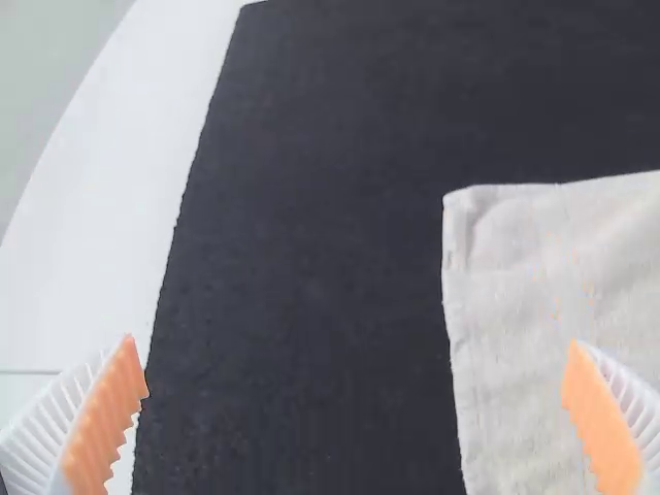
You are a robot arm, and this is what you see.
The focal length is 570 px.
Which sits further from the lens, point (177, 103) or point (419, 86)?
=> point (177, 103)
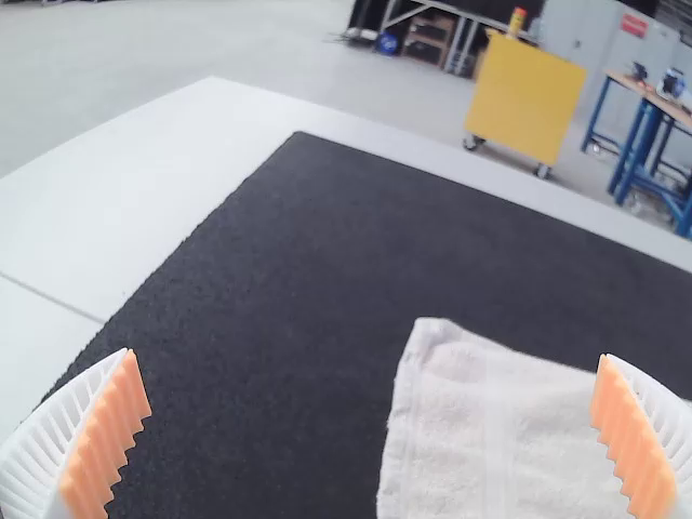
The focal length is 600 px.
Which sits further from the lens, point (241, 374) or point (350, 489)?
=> point (241, 374)
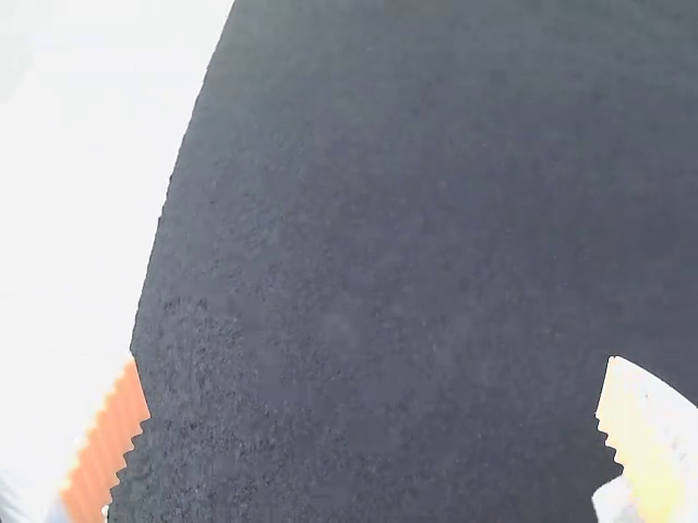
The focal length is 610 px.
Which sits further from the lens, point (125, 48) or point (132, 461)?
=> point (125, 48)
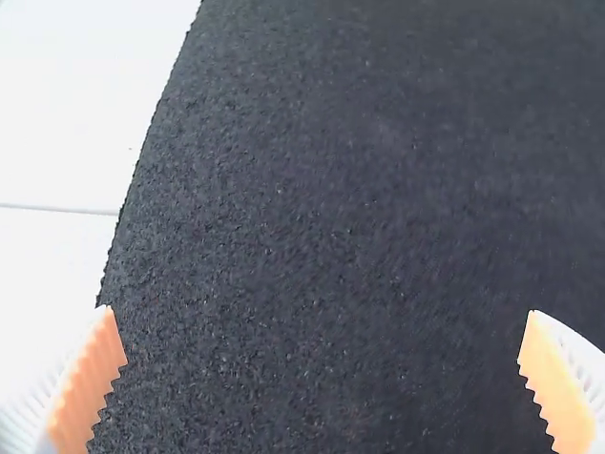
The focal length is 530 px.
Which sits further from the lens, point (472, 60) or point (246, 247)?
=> point (472, 60)
